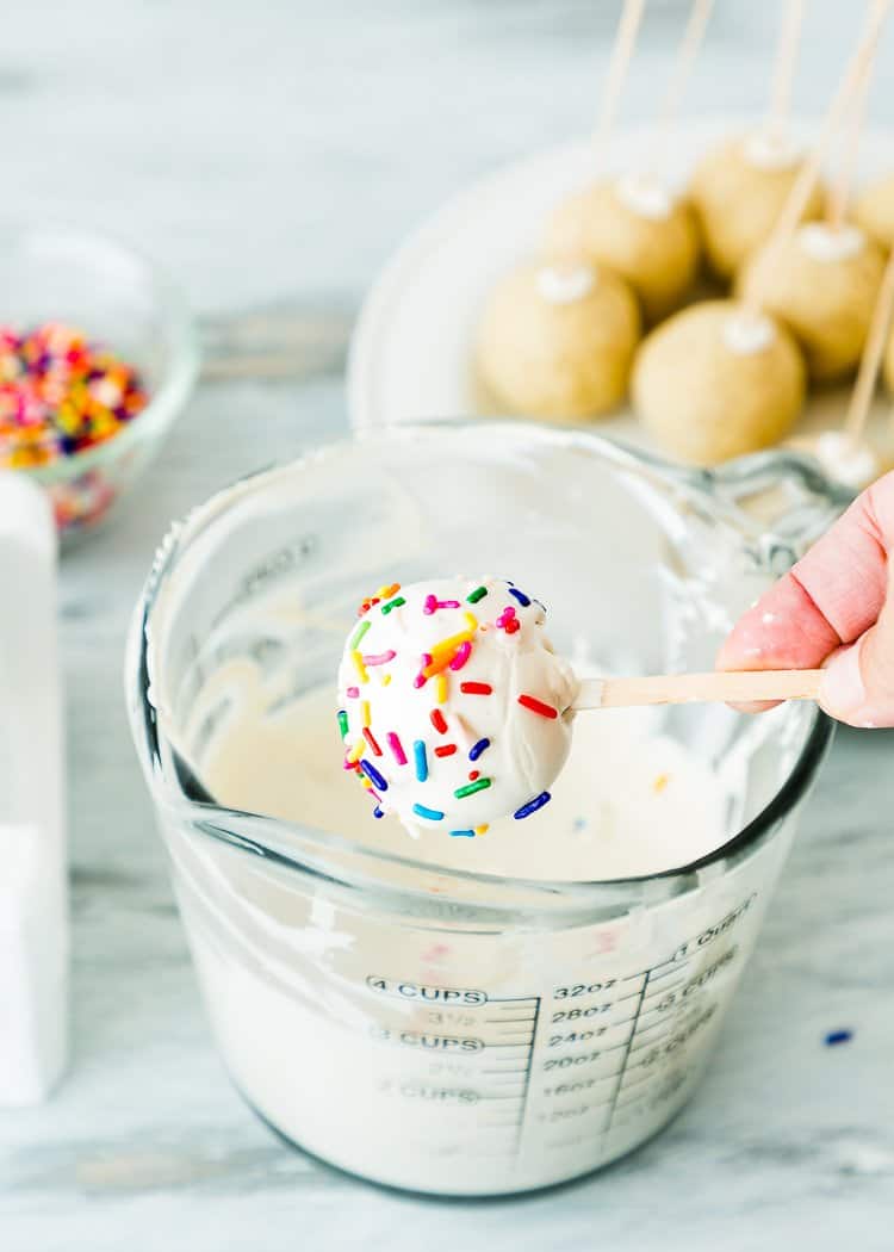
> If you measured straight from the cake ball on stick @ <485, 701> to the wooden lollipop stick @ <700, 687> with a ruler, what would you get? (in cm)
Approx. 4.2 centimetres
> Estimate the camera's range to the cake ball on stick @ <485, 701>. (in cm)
Approx. 47.7 centimetres
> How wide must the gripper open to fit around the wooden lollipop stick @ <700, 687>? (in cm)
Approx. 0.5 centimetres
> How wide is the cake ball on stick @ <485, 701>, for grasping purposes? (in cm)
Approx. 4.9 centimetres
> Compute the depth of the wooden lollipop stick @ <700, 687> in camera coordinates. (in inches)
Approx. 18.8 inches
